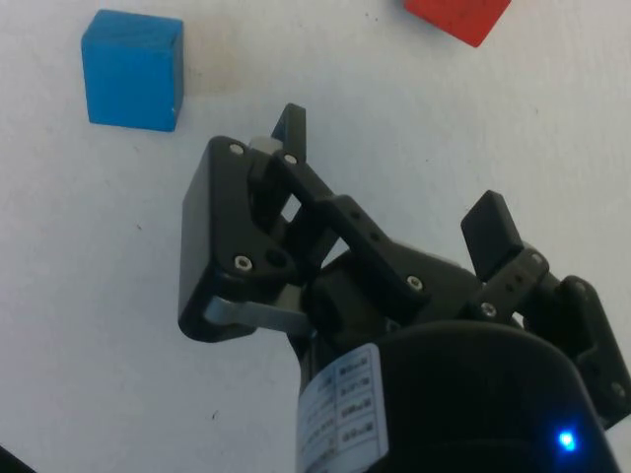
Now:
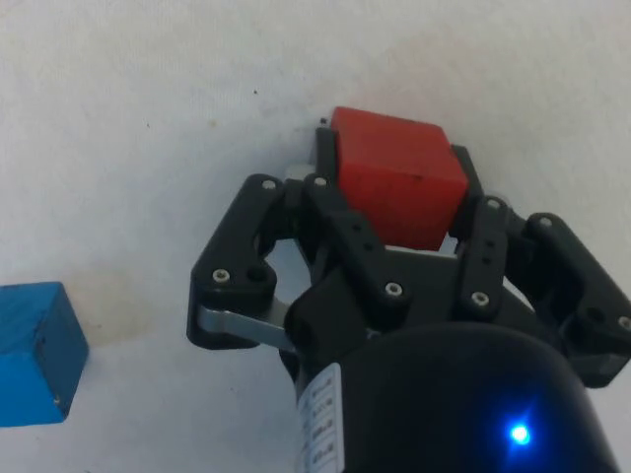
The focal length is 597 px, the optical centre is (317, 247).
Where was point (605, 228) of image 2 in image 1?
[614, 68]
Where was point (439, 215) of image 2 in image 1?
out of view
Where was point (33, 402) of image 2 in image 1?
[156, 104]
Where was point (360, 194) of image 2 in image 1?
out of view
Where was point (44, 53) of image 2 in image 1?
out of view
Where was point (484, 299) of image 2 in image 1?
moved
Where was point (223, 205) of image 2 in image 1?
out of view
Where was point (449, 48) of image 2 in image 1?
out of view
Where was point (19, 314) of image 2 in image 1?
[154, 31]
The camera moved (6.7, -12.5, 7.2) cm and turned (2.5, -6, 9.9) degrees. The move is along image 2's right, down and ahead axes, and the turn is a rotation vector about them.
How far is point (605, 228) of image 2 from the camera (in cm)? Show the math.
Match in image 1: (614, 68)
Lens distortion: small
Without the rotation = (614, 68) rotated by (-2.5, 6, -9.9) degrees = (656, 31)
Parallax in y = 31 - 228 = -197 px
Pixels from centre = 31 - 247 = -216 px
Depth = (focal length * move down - pixels from centre * move ahead) / parallax = (597 * (-12.5) - (-216) * 7.2) / (-197) = (-7462.5 - (-1555.2)) / (-197) = -5907.3 / (-197) = 30.0 cm
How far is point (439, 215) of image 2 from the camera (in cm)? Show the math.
Match in image 1: out of view, so can't triangulate
Depth by eye ~ 21.5 cm
